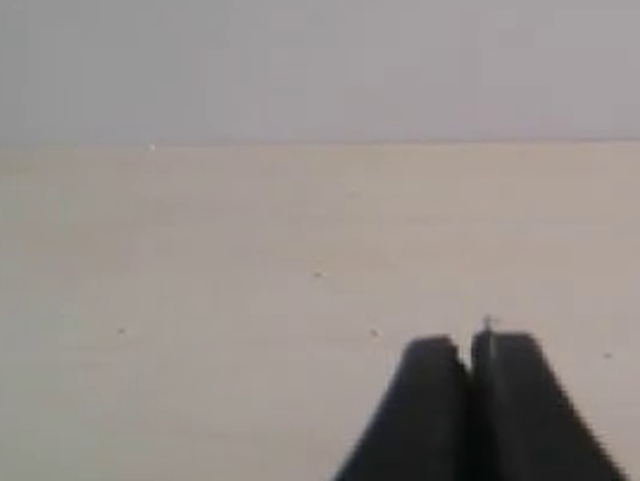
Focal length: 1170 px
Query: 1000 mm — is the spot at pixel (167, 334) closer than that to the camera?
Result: Yes.
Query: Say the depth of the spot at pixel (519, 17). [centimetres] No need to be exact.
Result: Roughly 66 cm from the viewpoint.
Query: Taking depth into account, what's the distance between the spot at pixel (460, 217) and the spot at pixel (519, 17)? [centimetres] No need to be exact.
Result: I'd say 13 cm.
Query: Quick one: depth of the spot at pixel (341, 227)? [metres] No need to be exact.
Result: About 0.62 m.
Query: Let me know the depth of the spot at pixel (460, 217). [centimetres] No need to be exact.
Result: I'd estimate 62 cm.
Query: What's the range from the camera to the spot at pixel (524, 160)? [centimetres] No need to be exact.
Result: Maybe 68 cm.
